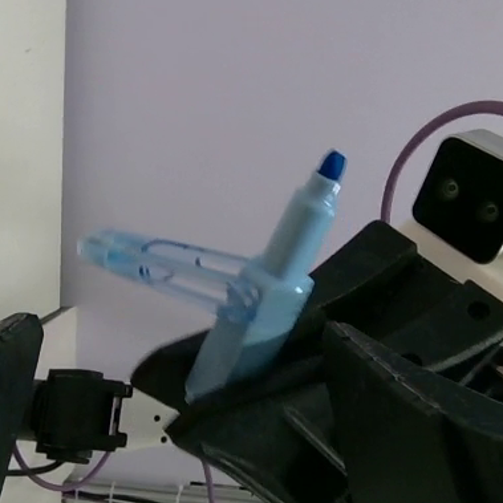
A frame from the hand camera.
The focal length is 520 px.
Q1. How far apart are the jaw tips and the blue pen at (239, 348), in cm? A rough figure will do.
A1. 2

